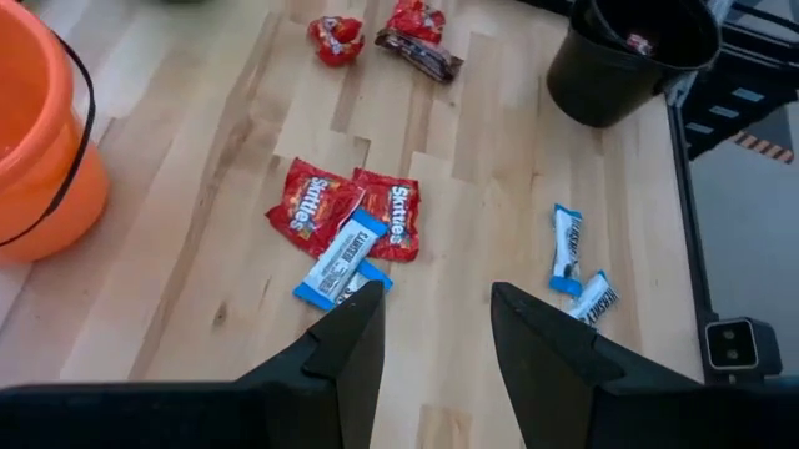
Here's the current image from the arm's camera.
Operator: Would it be wrong to say the orange pail is in the right half of the picture?
Robot: Yes
Operator: Is it untrue that the orange pail is not right of the red wrapper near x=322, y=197?
Robot: No
Operator: Would the orange pail need a longer hook than the red wrapper to pull it in to the camera?
Robot: No
Operator: Turn this photo upside down. Is the red wrapper then to the right or left of the gripper?
Robot: Right
Operator: If the true camera distance of the red candy near x=417, y=20 were mistakenly recorded as the distance of the orange pail, would the recorded value for the orange pail be too low or too high?
Robot: Too high
